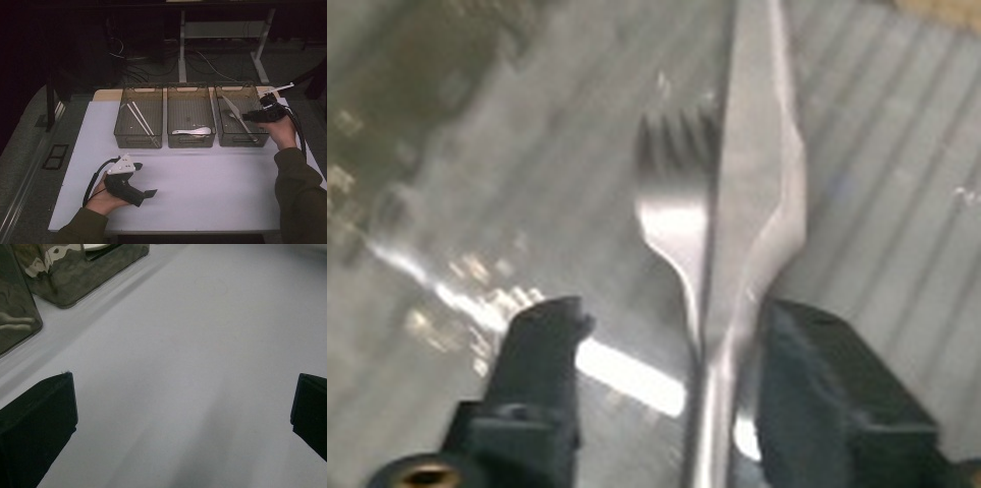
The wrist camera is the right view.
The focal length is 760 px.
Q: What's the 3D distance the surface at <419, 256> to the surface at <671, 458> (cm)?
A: 8.8 centimeters.
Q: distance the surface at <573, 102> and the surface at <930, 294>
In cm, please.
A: 11.3 centimeters.
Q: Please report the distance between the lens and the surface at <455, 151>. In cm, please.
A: 22.2 centimeters.
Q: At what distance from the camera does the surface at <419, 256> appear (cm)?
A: 20.3 centimeters.
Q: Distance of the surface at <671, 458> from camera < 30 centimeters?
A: Yes.
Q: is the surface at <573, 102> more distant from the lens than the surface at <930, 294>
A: Yes.
